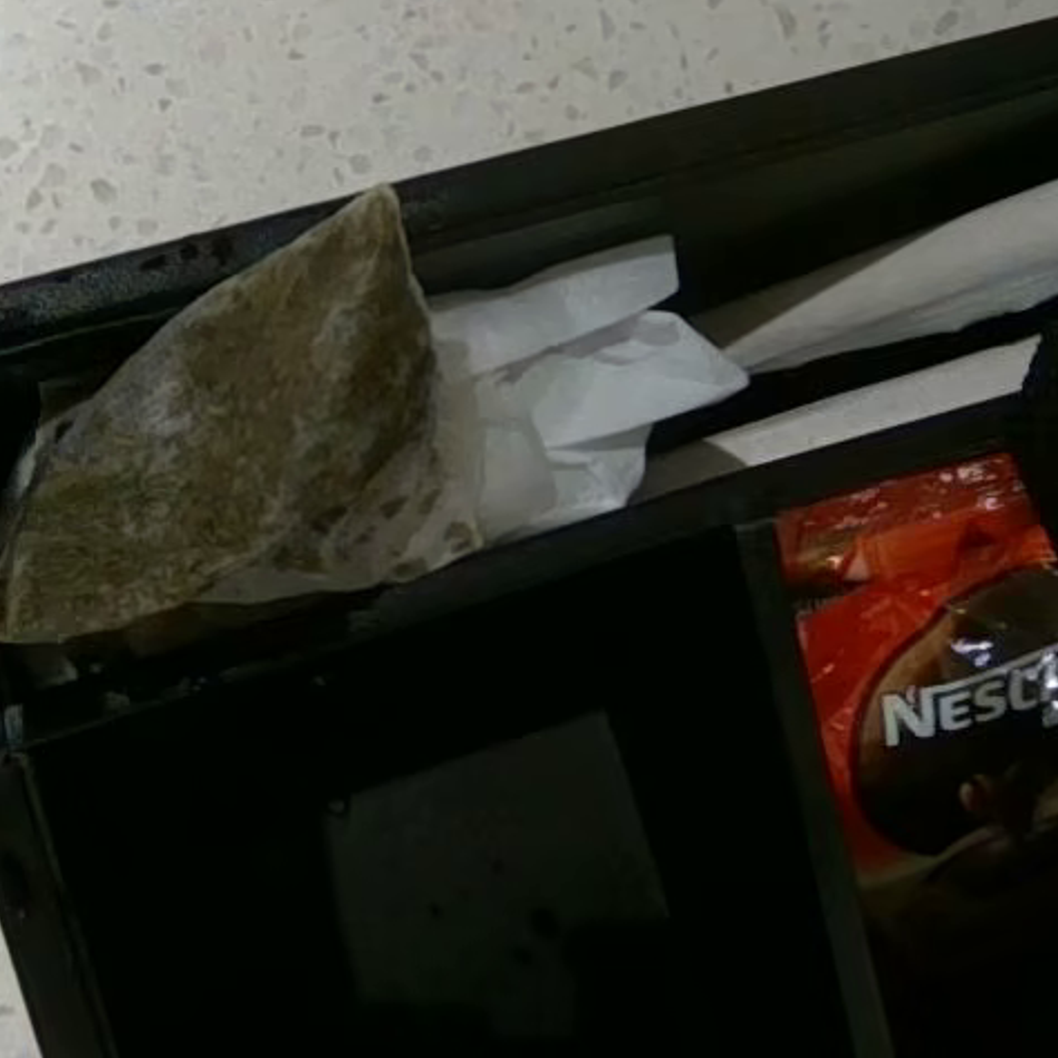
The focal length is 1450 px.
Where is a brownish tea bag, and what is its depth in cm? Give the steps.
Pixel: (255, 476)
Edge pixels: (28, 485), (436, 371)
Apparent span = √((436 − 28)² + (485 − 371)²) = 424 px
True span ≈ 3.7 cm
Distance = focal length × true span ÷ apparent span = 1450 × 3.7 ÷ 424 = 12.7 cm
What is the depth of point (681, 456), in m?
0.152
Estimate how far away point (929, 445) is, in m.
0.153
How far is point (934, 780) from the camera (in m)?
0.183
